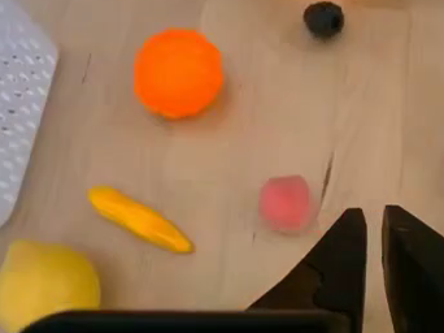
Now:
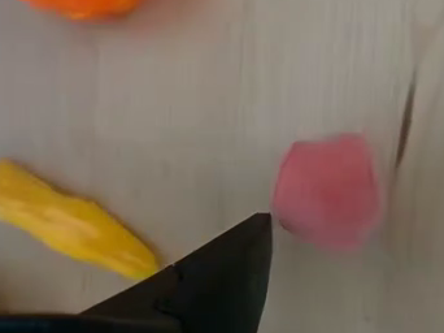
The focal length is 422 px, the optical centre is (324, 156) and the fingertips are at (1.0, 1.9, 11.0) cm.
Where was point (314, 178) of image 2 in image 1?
[279, 195]
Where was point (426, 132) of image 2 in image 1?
[337, 180]
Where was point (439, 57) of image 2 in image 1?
[344, 146]
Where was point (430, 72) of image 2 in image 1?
[340, 152]
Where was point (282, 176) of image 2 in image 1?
[262, 193]
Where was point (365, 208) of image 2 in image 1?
[304, 212]
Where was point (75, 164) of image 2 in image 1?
[149, 191]
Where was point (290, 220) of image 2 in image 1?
[266, 216]
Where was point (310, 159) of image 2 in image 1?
[278, 186]
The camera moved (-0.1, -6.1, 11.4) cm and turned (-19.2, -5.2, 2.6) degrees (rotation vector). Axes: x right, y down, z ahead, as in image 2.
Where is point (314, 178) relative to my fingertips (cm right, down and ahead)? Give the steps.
In image 1: (279, 195)
Lens distortion: small
Without the rotation = (279, 195) rotated by (19.2, 5.2, -2.6) degrees = (316, 53)
Parallax in y = 53 - 178 = -125 px
Pixels from centre = 53 - 156 = -103 px
Depth = (focal length * move down - pixels from centre * move ahead) / parallax = (422 * (-6.1) - (-103) * 11.4) / (-125) = (-2574.2 - (-1174.2)) / (-125) = -1400 / (-125) = 11.2 cm
Right of the camera = (x - centre x) * depth / focal length = (314 - 324) * 11.2 / 422 = -0.3 cm
Down from the camera = (y - centre y) * depth / focal length = (178 - 156) * 11.2 / 422 = 0.6 cm
Offset = (right, down, depth) - fingertips = (-0.3, 0.6, 11.2) - (1.0, 1.9, 11.0) = (-1.3, -1.3, 0.2) cm
Is that point where the fingertips would close? maybe
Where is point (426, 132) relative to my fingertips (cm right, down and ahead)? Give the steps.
In image 1: (337, 180)
Lens distortion: small
Without the rotation = (337, 180) rotated by (19.2, 5.2, -2.6) degrees = (375, 33)
Parallax in y = 33 - 132 = -99 px
Pixels from centre = 33 - 156 = -123 px
Depth = (focal length * move down - pixels from centre * move ahead) / parallax = (422 * (-6.1) - (-123) * 11.4) / (-99) = (-2574.2 - (-1402.2)) / (-99) = -1172 / (-99) = 11.8 cm
Right of the camera = (x - centre x) * depth / focal length = (426 - 324) * 11.8 / 422 = 2.9 cm
Down from the camera = (y - centre y) * depth / focal length = (132 - 156) * 11.8 / 422 = -0.7 cm
Offset = (right, down, depth) - fingertips = (2.9, -0.7, 11.8) - (1.0, 1.9, 11.0) = (1.9, -2.6, 0.8) cm
Is that point where the fingertips would close? no
